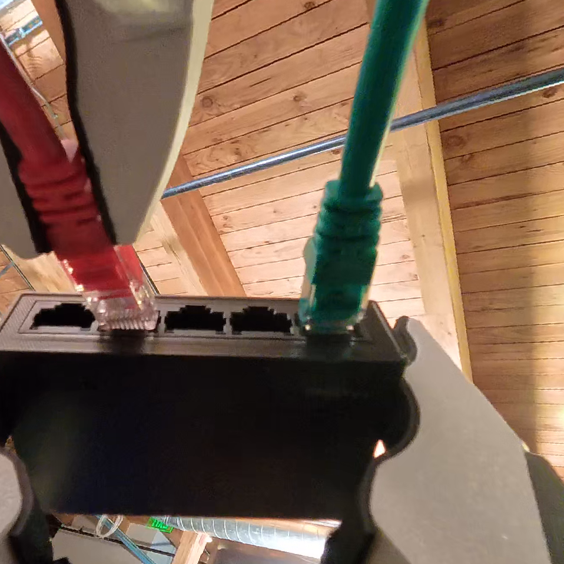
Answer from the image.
Measured from the camera, the farther of the spot at pixel (82, 470) and the spot at pixel (461, 315) is the spot at pixel (461, 315).
As far as I can tell, the spot at pixel (86, 7) is 63 mm from the camera.
The camera sees the spot at pixel (282, 259) at a depth of 2999 mm.
The spot at pixel (282, 259) and the spot at pixel (358, 433) sit about 2895 mm from each other.
Of the spot at pixel (358, 433) and the spot at pixel (420, 224), the one farther from the camera is the spot at pixel (420, 224).
The depth of the spot at pixel (183, 396) is 95 mm.
The straight-line distance between the spot at pixel (461, 315) and the spot at pixel (86, 7) is 2800 mm.
